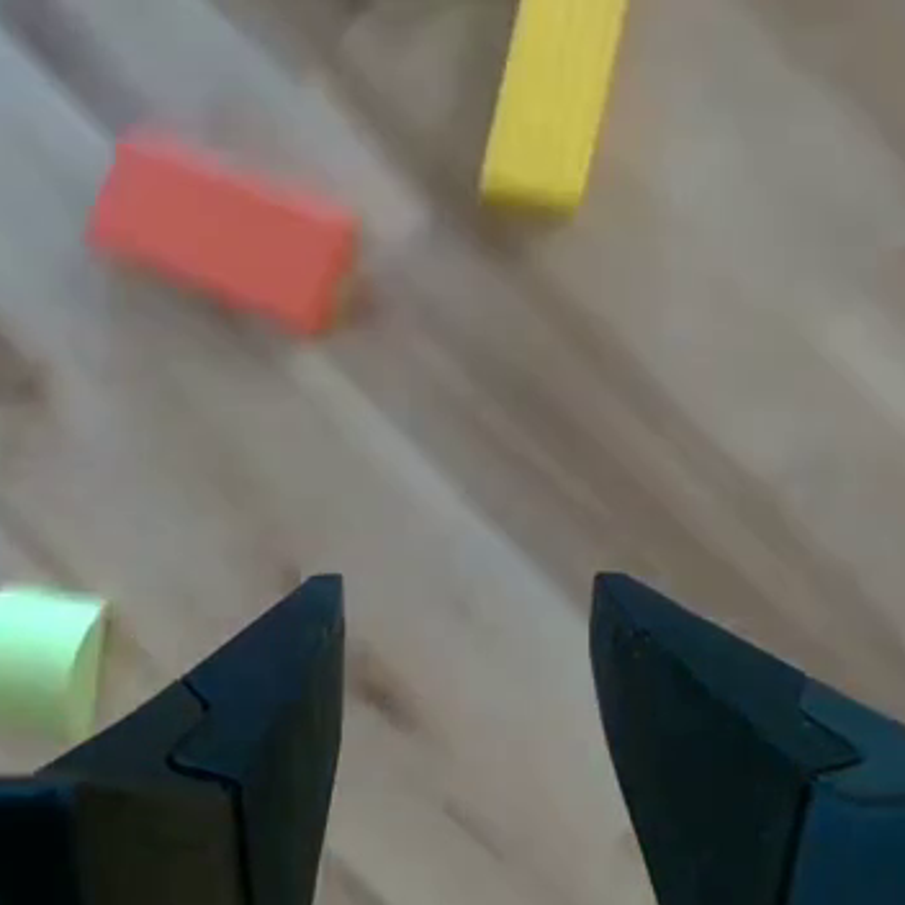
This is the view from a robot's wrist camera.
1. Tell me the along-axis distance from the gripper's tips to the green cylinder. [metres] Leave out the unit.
0.08
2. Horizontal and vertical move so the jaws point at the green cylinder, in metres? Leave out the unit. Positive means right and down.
-0.10, 0.06
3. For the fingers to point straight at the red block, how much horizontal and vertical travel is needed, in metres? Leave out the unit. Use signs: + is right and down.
-0.05, -0.04
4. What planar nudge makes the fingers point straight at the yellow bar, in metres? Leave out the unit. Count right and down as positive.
0.03, -0.07
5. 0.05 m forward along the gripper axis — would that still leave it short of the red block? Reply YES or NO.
YES
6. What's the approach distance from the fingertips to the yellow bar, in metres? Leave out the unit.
0.12
